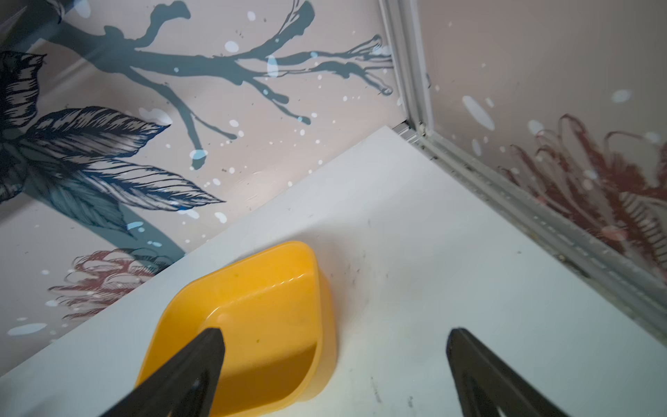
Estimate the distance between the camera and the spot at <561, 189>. 29.3cm
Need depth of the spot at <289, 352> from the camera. 28.8cm
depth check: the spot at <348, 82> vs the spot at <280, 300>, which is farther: The spot at <348, 82>
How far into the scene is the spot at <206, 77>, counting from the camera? 38.3cm
